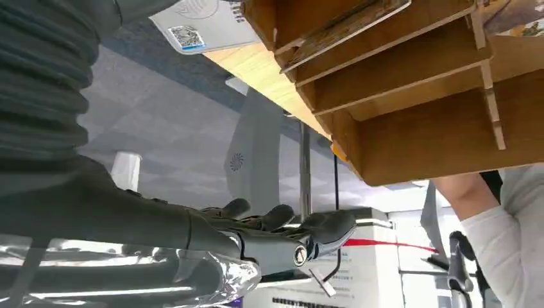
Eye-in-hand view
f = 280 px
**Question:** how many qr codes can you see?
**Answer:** just one

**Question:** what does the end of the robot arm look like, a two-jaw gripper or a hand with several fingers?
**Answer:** it looks like a dark hand with several fingers.

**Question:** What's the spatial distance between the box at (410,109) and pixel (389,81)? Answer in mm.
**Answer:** 76

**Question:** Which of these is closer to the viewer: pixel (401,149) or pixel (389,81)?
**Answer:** pixel (389,81)

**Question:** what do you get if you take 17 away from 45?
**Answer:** 28

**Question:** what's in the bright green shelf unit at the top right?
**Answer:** the shelf unit is brown, not green

